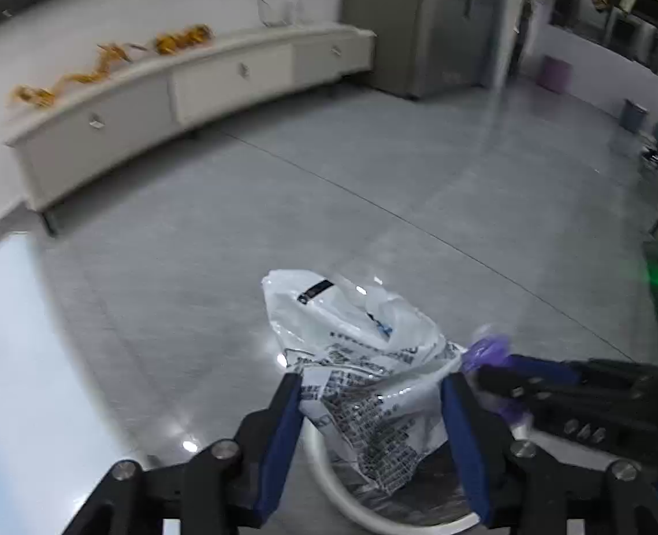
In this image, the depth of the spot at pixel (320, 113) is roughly 1622 millimeters.
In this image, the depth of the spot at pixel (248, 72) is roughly 1315 millimeters.
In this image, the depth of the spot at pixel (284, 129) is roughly 1475 millimeters.
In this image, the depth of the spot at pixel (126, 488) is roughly 59 millimeters.
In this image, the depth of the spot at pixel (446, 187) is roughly 1181 millimeters.
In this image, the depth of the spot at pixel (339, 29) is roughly 1543 millimeters.
